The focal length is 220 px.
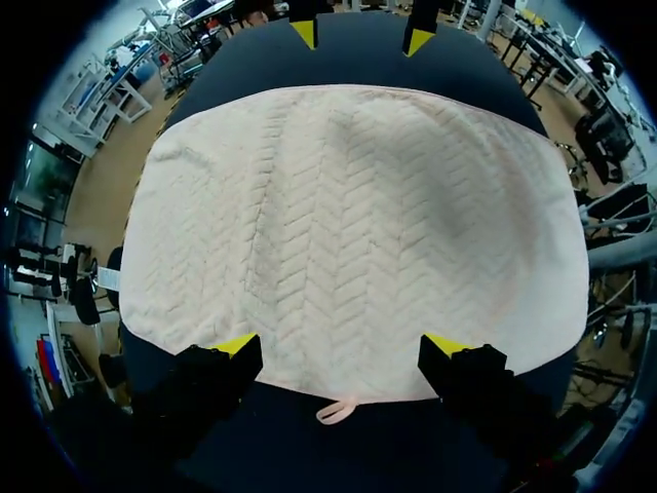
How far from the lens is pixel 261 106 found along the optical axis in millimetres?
214

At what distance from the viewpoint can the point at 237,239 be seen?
0.186 m

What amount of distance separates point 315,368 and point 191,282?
0.146 meters

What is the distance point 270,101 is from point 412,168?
19.2 cm

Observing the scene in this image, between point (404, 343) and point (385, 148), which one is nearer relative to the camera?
point (404, 343)

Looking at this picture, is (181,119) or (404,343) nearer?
(404,343)

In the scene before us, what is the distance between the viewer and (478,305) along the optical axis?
0.162 m

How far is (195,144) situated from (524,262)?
411 millimetres

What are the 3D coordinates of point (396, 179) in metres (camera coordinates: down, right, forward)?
(-0.069, 0.054, 0.186)

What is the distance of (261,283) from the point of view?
178mm

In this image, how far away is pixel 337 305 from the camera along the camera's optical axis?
0.173 meters

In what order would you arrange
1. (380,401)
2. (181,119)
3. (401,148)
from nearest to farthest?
(380,401) < (401,148) < (181,119)

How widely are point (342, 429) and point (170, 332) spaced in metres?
0.204

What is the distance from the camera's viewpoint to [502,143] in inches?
7.34

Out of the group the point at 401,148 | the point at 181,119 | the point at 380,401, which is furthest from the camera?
the point at 181,119

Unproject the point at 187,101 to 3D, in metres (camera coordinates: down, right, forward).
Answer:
(-0.273, -0.267, 0.243)

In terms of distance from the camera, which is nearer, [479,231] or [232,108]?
[479,231]

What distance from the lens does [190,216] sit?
0.196 meters

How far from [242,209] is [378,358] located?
181 millimetres

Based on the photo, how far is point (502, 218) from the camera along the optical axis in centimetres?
17.3

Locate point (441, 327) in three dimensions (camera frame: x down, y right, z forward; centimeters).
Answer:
(6.2, 8.9, 16.3)

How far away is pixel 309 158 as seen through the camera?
19.4 centimetres

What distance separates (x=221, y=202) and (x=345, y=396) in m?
0.219
